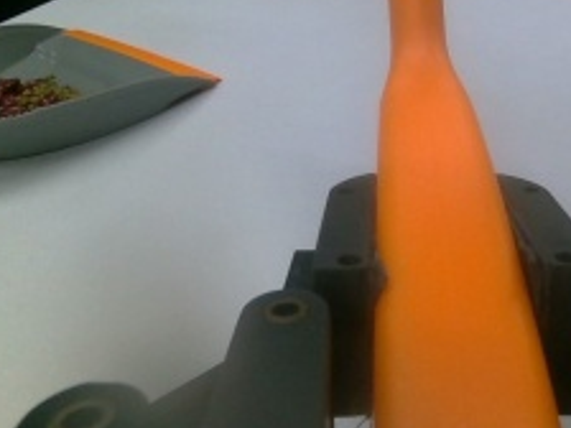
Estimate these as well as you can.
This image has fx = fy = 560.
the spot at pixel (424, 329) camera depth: 74 millimetres
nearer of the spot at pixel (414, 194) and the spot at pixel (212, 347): the spot at pixel (414, 194)
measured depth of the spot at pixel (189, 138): 294 millimetres
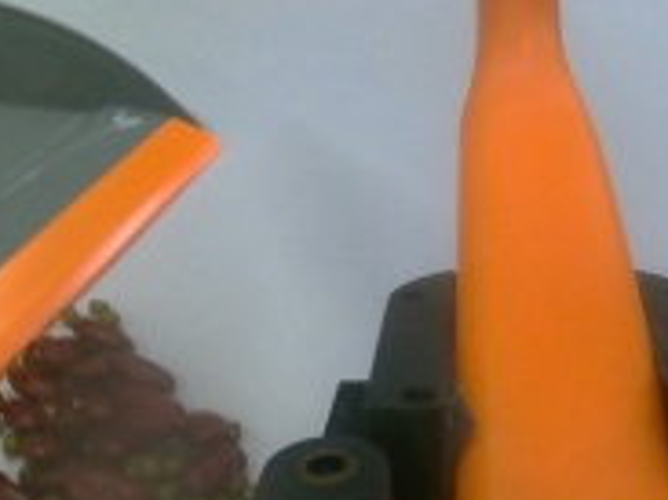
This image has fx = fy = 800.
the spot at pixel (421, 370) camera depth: 83 millimetres
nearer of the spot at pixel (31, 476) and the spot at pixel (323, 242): the spot at pixel (31, 476)
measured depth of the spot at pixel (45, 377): 178 millimetres
